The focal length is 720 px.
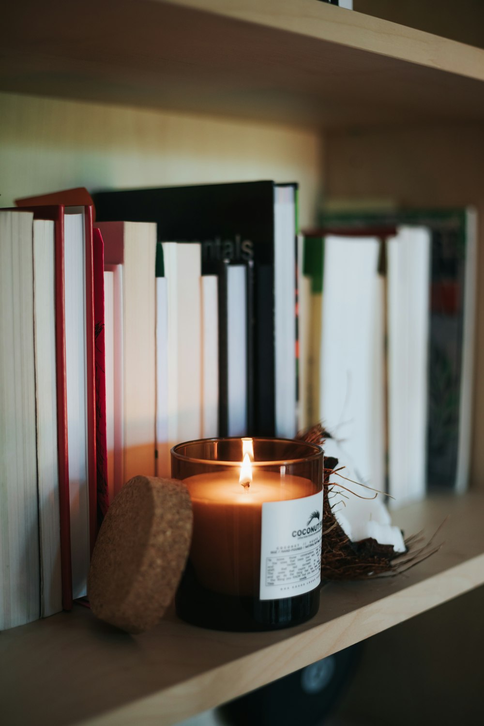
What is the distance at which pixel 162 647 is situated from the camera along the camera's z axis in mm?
463

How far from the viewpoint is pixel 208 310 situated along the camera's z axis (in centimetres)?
61

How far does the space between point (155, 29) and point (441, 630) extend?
0.73m

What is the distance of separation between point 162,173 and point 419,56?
1.17ft

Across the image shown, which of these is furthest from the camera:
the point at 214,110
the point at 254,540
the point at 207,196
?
the point at 214,110

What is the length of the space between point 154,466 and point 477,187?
1.77 feet

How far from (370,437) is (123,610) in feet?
1.40

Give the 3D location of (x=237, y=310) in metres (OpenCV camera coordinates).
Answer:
(0.00, -0.05, 0.62)

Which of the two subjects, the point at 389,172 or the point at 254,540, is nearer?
the point at 254,540

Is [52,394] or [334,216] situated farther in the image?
[334,216]

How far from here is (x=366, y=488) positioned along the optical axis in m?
0.59

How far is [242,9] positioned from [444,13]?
0.38 m

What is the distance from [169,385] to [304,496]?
16 cm

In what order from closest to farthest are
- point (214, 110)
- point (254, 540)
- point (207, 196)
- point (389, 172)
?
point (254, 540), point (207, 196), point (214, 110), point (389, 172)

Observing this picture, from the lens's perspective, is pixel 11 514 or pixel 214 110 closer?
pixel 11 514

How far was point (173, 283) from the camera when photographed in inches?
23.2

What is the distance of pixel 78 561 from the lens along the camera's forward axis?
527mm

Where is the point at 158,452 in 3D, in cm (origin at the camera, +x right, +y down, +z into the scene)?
(-7, 7, 59)

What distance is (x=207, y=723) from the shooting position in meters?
0.78

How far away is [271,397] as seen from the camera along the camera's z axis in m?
0.64

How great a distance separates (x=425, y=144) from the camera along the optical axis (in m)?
0.92

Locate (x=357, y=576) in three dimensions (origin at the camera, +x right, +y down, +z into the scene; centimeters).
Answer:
(9, 17, 56)

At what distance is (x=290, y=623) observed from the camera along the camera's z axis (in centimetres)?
49
